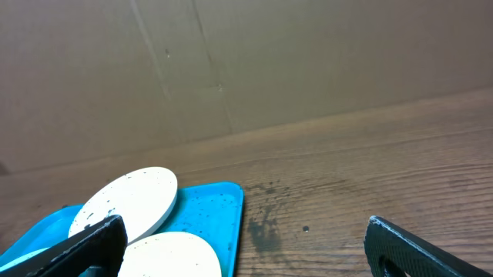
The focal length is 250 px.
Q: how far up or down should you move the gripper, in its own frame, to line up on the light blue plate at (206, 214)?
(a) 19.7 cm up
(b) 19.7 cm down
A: b
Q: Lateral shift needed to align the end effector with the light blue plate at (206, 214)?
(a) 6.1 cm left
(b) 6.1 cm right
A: a
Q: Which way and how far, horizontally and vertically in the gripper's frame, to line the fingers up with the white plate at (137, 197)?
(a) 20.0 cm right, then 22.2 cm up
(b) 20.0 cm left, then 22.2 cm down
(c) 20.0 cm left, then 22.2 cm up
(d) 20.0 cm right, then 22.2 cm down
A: b
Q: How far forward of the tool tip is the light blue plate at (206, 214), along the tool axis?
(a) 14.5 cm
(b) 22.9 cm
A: b
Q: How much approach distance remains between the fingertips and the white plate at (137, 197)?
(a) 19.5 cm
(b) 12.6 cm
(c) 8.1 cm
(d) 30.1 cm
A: d
